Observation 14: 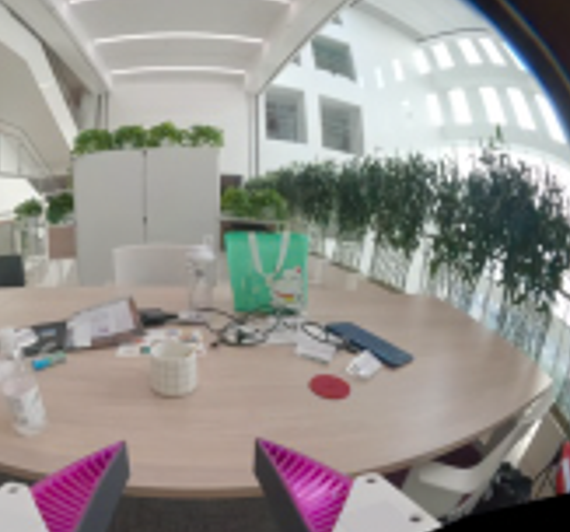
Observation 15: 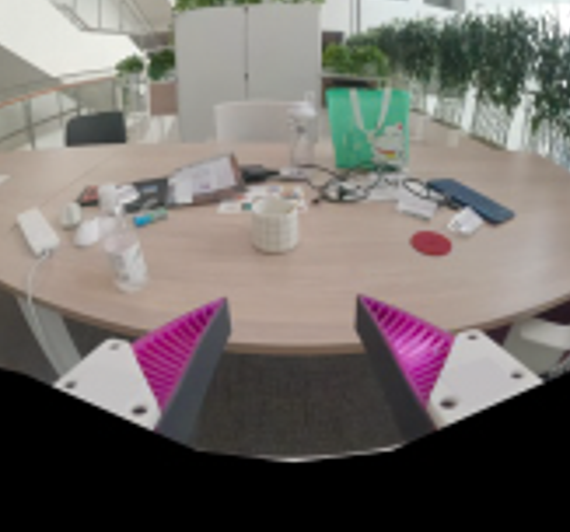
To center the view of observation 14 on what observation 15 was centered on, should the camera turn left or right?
Left.

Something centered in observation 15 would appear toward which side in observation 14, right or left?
Left.

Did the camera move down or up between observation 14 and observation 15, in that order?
Down.

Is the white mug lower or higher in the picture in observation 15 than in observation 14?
Higher.

